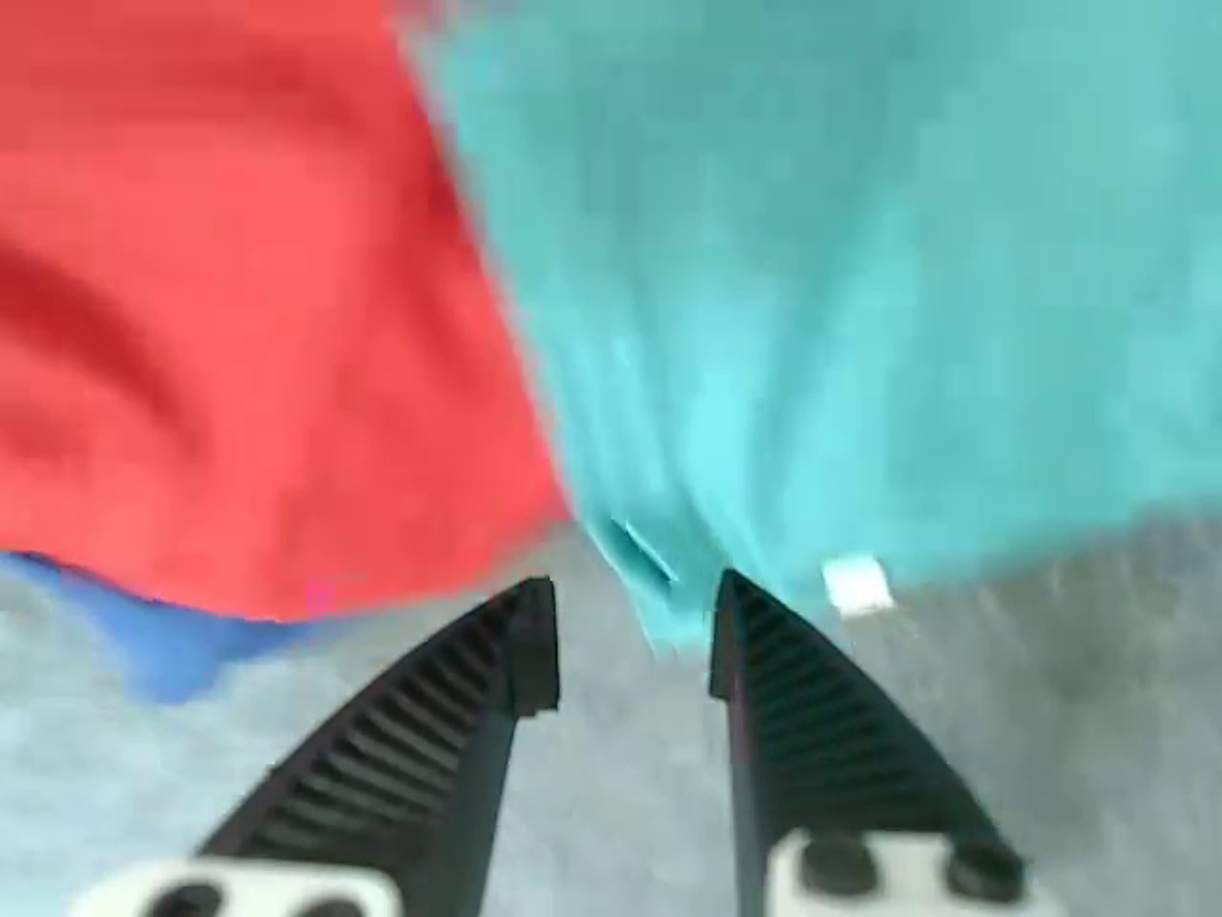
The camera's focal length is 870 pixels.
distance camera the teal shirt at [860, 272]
19 centimetres

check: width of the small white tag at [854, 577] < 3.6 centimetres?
Yep

